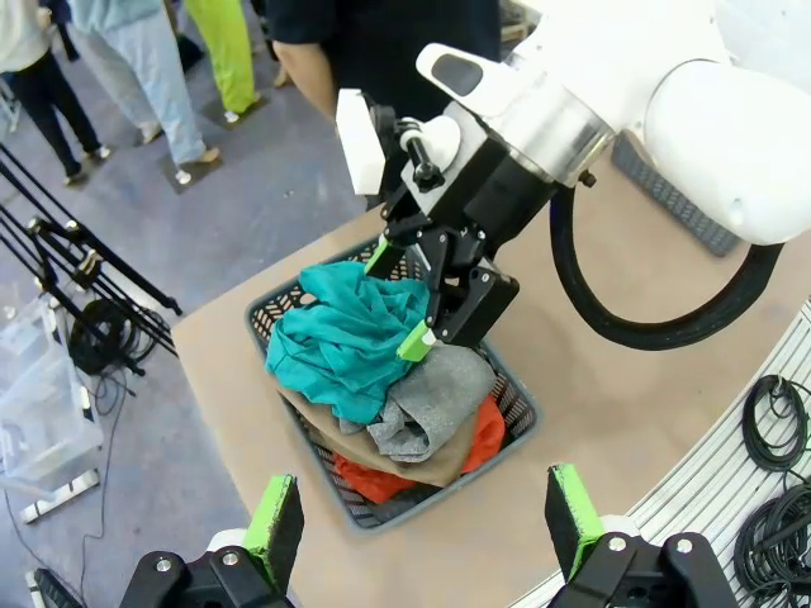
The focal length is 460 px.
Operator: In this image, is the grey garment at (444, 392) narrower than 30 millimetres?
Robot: no
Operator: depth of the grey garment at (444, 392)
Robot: 431 millimetres
